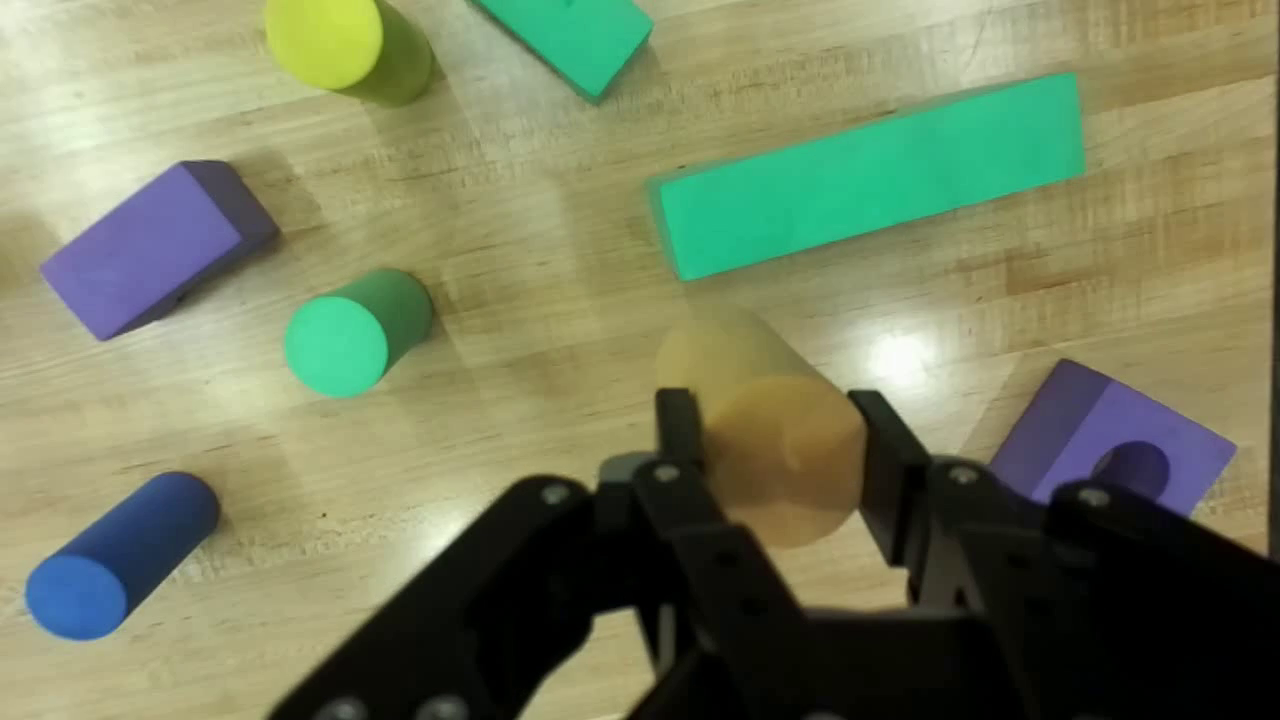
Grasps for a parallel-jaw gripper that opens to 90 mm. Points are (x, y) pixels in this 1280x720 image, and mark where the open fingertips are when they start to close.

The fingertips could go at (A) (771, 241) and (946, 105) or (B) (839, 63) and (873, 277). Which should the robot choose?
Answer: B

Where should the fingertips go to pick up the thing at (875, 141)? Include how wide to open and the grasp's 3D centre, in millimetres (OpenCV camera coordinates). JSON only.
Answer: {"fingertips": [[832, 100], [860, 249]], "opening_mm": 59, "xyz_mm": [81, -72, 289]}

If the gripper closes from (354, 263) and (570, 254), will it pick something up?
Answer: No

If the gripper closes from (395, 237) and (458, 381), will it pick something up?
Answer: No

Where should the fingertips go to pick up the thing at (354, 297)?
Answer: [[314, 268], [406, 389]]

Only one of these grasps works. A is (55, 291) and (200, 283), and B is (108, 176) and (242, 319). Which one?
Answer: B

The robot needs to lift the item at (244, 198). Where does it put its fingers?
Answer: [[129, 188], [227, 303]]

